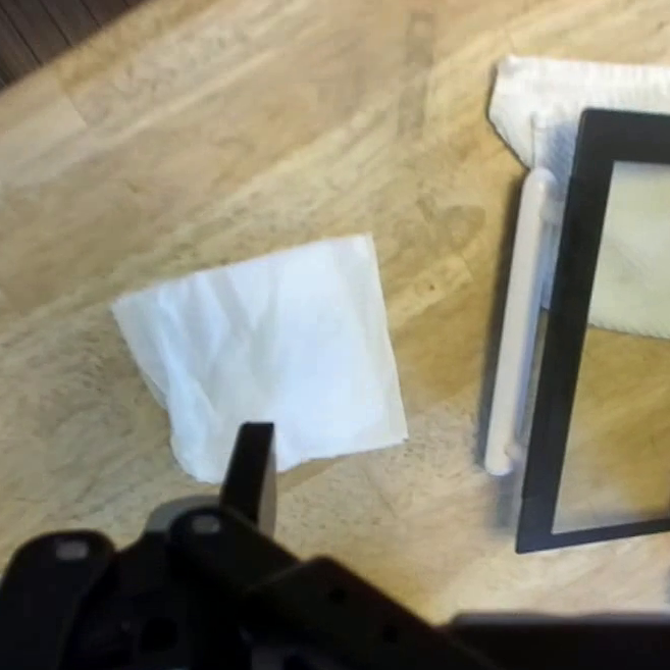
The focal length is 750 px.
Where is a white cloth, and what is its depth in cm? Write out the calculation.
Pixel: (258, 333)
Endpoints: (152, 391), (387, 335)
Apparent size = sqrt((387 - 152)**2 + (391 - 335)**2) = 242 px
True size ~ 15.5 cm
Distance from the camera = focal length * true size / apparent size = 750 * 15.5 / 242 = 48.0 cm
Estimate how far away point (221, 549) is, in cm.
10.9
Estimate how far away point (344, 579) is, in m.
0.094
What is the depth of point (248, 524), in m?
0.115
